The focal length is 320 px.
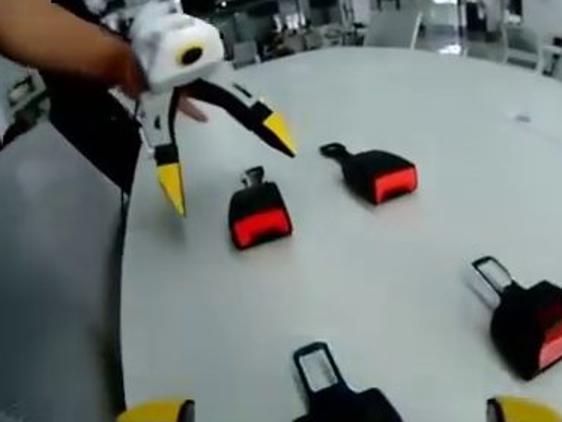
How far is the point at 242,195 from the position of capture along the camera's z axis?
0.293 meters

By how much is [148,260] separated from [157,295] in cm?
5.9

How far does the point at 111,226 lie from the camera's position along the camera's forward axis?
0.387 meters

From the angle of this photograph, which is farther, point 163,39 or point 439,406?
point 163,39

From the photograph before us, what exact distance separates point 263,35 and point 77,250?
6.510 metres

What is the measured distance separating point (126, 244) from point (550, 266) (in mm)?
418

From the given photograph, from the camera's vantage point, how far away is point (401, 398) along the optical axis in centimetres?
13.5

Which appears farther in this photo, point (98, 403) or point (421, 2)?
point (421, 2)

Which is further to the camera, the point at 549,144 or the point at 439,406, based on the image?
the point at 549,144

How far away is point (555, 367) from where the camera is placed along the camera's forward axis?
0.114m

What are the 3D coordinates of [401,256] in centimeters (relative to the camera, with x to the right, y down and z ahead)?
(8.9, 3.2, 22.1)

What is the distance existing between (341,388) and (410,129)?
38.3cm

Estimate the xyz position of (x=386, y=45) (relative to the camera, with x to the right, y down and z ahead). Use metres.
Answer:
(0.518, -0.904, 1.465)

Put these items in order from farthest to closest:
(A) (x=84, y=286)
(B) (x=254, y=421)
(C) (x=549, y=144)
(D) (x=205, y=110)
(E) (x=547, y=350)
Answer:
1. (D) (x=205, y=110)
2. (C) (x=549, y=144)
3. (A) (x=84, y=286)
4. (B) (x=254, y=421)
5. (E) (x=547, y=350)

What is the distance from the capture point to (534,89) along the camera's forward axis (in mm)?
569

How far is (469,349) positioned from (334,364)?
81 millimetres

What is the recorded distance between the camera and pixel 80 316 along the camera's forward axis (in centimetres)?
23.3

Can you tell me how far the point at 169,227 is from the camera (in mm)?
341

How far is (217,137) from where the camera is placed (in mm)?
573

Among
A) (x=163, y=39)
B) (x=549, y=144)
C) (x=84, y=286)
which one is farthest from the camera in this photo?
(x=549, y=144)

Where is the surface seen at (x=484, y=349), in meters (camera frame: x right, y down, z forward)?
(0.116, 0.077, 0.142)

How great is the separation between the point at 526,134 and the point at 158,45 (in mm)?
480

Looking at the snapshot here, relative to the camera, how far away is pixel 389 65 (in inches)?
35.62
